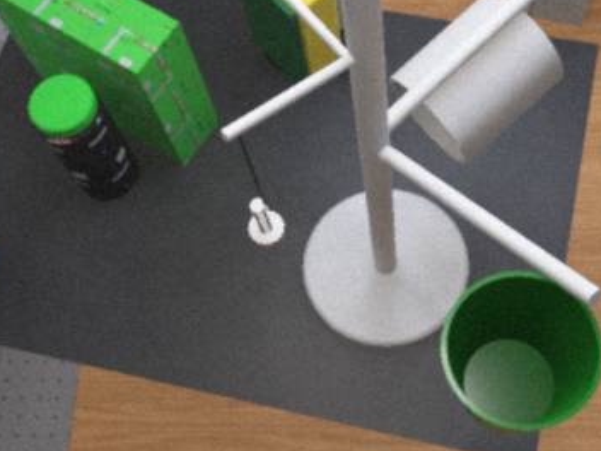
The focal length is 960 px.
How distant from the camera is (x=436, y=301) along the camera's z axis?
87.0 centimetres

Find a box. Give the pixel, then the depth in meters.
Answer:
[103,45], 0.814 meters

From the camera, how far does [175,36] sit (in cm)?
82.1

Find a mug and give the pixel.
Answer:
(480, 79)

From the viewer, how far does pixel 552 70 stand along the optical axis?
0.677 meters

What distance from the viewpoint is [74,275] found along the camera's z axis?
0.935m

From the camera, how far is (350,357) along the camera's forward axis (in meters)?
0.874

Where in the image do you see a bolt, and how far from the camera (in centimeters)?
(265, 226), 63.3 centimeters

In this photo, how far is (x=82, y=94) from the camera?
0.833 metres

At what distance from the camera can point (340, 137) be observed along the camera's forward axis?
95.8cm

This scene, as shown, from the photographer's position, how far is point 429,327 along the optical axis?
86.2 cm

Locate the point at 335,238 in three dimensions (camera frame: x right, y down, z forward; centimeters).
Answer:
(3.3, 1.2, 90.4)
